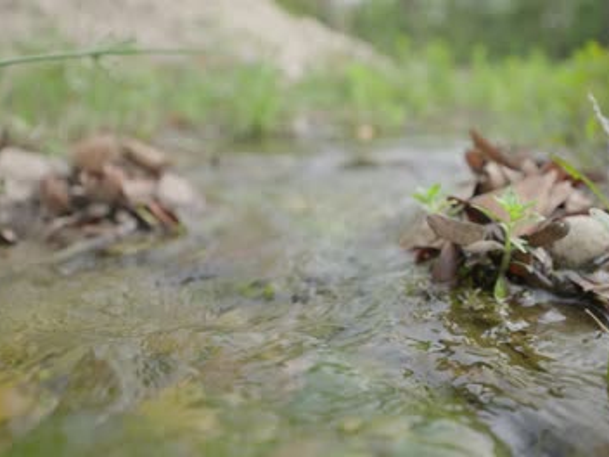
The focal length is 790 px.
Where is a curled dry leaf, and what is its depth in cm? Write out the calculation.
Position in the image: (455, 229)
Endpoints: (426, 220), (485, 238)
Apparent size = √((485 - 426)² + (238 - 220)²) = 62 px
Actual size ≈ 5.4 cm
Depth = focal length × actual size / apparent size = 790 × 5.4 / 62 = 68.8 cm
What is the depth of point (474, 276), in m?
0.72
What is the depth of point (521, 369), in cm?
57.5
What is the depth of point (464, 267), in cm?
71.9
